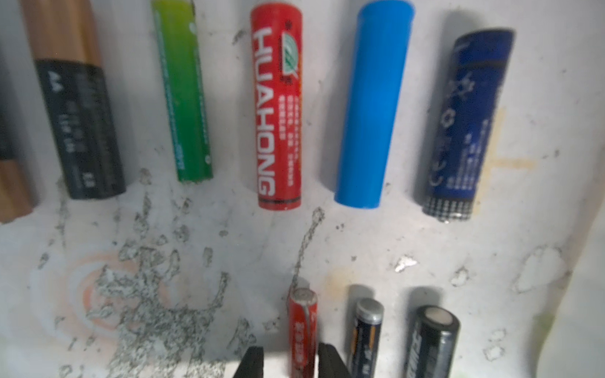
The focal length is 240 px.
The distance from the camera to the small red battery at (303, 355) is 8 centimetres.
Between the spot at pixel (194, 32) and the spot at pixel (454, 339), the one more in the foreground is the spot at pixel (194, 32).
The estimated depth of the spot at pixel (123, 148) from the camera is 7 centimetres.
Along the camera's viewing axis, the spot at pixel (445, 322) is 9 centimetres out.
The distance from the camera to the spot at pixel (95, 143) is 6 centimetres.
